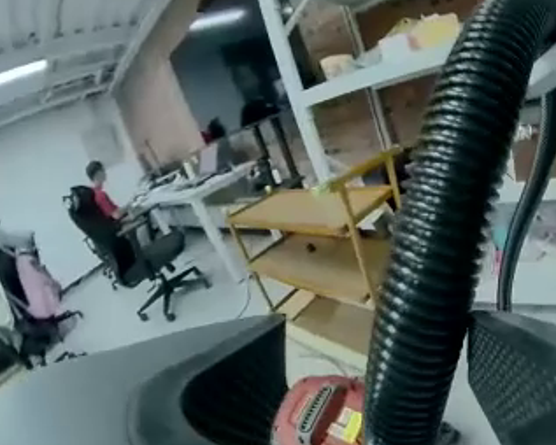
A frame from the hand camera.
Of the pair point (509,183) and point (262,174), the one farther out is point (262,174).
Comparing how far point (206,2) and point (179,4) are from the camera, the nearer is point (206,2).
Point (234,63) lies at roughly 133 cm from the camera.
From the lens, point (272,90) is about 123 cm away.
Point (384,91) is at a depth of 124 cm.
